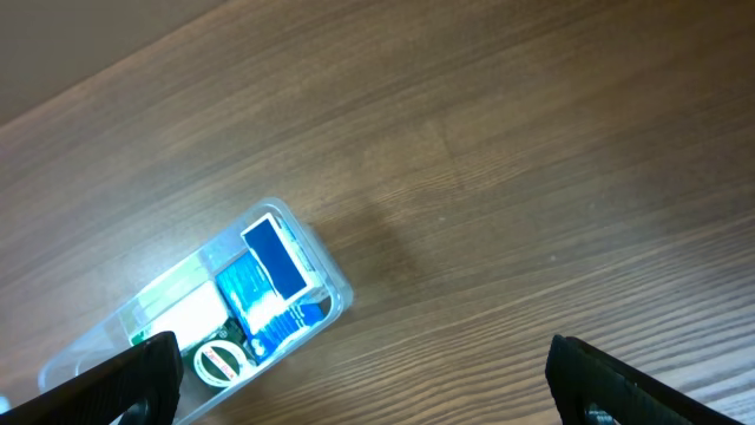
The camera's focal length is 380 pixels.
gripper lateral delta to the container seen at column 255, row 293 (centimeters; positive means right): -12.9
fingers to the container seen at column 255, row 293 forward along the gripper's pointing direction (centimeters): 26.4
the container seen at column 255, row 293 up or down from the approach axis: down
